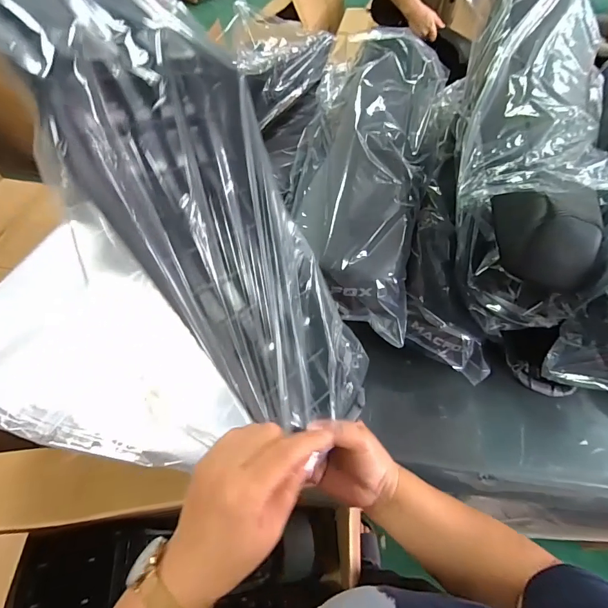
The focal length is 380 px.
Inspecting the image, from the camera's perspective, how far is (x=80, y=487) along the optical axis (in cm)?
86.0

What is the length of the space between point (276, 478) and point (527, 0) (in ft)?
2.556

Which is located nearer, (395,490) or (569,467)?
(395,490)

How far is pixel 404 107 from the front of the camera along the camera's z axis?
1.965 ft

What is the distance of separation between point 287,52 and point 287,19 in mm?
1540

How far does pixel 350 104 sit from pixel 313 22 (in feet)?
5.757

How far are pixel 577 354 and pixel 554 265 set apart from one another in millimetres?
131

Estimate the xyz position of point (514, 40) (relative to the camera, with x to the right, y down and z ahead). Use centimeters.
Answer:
(32.7, -40.9, 54.7)

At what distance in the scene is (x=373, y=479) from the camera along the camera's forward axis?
15.06 inches

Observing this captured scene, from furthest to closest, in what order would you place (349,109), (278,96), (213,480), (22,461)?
(22,461)
(278,96)
(349,109)
(213,480)

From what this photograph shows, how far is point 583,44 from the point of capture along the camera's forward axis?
1.881 feet

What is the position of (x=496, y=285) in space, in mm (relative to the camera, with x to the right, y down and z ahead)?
(287, -28, 543)

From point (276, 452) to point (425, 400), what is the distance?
25.38 inches

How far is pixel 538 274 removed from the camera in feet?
1.432

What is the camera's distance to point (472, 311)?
57.2cm

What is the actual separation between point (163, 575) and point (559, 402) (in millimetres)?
742

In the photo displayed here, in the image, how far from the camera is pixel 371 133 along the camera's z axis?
1.808ft

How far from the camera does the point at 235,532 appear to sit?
260 millimetres

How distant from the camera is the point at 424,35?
113.6 centimetres

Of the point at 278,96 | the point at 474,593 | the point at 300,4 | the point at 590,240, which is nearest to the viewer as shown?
the point at 474,593

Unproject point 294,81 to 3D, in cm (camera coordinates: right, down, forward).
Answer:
(-1.8, -45.7, 74.8)

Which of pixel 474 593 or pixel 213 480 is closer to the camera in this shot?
pixel 213 480

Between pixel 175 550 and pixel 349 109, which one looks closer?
pixel 175 550
